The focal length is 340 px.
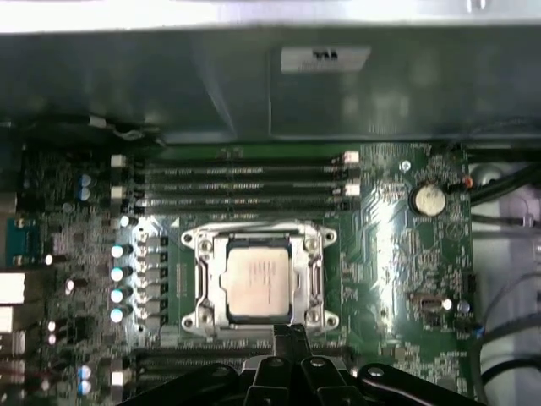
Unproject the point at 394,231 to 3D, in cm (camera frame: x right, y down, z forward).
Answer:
(8.3, 1.6, 22.4)

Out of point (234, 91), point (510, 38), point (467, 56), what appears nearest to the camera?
point (510, 38)

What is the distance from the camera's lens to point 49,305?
0.221m

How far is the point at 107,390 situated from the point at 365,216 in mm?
206

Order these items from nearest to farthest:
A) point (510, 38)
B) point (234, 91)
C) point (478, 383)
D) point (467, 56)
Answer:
1. point (510, 38)
2. point (467, 56)
3. point (234, 91)
4. point (478, 383)

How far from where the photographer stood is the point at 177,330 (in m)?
0.220

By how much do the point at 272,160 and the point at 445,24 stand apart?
0.152m

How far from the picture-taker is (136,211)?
8.71 inches

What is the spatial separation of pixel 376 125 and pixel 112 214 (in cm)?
16.9

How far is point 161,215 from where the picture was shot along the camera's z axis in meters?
0.224

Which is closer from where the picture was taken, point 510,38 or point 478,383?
point 510,38

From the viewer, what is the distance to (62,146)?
0.212 m

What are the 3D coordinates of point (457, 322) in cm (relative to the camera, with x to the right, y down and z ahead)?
(12.4, 7.7, 21.9)

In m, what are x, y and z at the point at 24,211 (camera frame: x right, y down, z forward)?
(-0.154, 0.003, 0.206)

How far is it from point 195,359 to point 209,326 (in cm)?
2.3

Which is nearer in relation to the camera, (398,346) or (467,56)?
(467,56)

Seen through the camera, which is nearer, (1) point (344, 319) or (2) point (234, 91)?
(2) point (234, 91)

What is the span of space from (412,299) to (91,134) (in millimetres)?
229

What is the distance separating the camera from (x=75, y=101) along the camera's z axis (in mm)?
157

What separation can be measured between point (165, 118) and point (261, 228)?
9.0 cm

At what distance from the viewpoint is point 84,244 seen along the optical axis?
0.224 m

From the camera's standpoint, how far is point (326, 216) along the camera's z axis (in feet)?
0.735

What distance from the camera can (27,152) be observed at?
0.745ft
